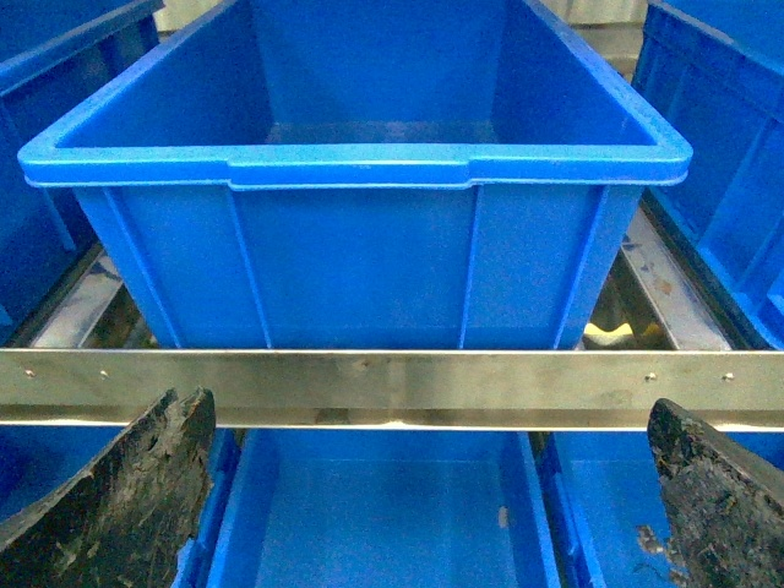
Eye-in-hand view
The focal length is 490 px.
What's the horizontal offset of the deep bin at column 357, row 165 from the tool tip in this view?
Estimate: 2.6 centimeters to the left.
gripper pushed 40 centimeters where it points... still short of the deep bin at column 357, row 165? Yes or no?
no
Vertical offset of the deep bin at column 357, row 165 w.r.t. gripper axis, gripper frame.
Around 0.7 centimeters up, I think.
